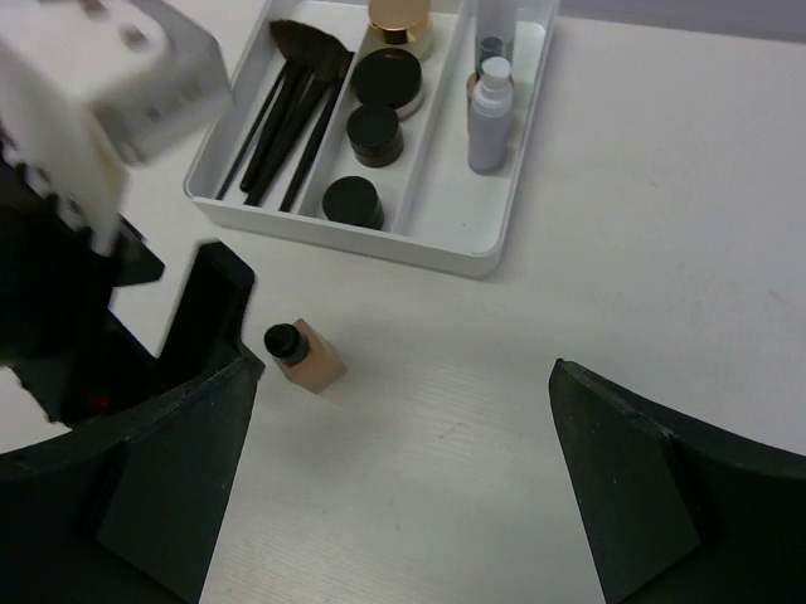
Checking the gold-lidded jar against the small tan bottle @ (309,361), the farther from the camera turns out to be the gold-lidded jar.
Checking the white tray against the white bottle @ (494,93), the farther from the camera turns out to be the white tray.
